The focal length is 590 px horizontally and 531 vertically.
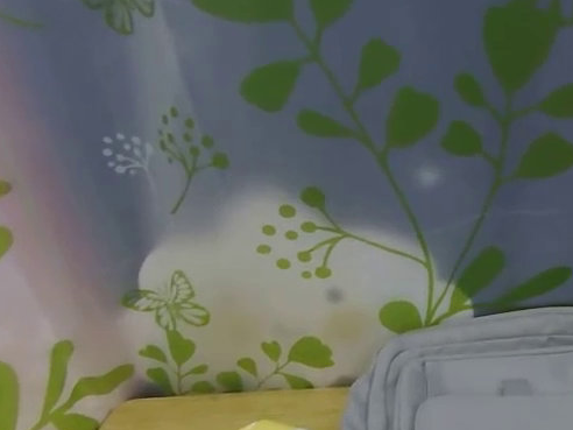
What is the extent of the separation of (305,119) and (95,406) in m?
0.493

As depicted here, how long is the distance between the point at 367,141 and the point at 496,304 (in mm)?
274

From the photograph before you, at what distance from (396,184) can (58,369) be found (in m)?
0.453

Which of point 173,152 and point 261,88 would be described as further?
point 173,152

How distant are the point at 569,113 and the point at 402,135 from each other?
0.157 m

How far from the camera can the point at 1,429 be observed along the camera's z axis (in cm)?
66.5

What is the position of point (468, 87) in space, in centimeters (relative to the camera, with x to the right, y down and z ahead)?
(16.2, -12.9, 52.3)

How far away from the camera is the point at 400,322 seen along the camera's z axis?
67.2 centimetres

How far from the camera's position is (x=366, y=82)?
52.7 centimetres

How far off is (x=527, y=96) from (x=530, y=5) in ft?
0.275

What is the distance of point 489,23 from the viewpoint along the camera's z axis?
1.629 ft

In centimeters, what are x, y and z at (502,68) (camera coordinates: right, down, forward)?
(19.1, -14.7, 51.4)

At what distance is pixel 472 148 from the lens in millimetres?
550

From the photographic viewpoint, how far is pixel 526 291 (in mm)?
631

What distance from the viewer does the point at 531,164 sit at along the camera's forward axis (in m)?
0.552

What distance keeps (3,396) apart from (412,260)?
1.483ft

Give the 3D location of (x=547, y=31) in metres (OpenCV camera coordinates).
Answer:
(0.221, -0.178, 0.491)

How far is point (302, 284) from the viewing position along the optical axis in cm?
65.7

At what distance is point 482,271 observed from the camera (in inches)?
24.77
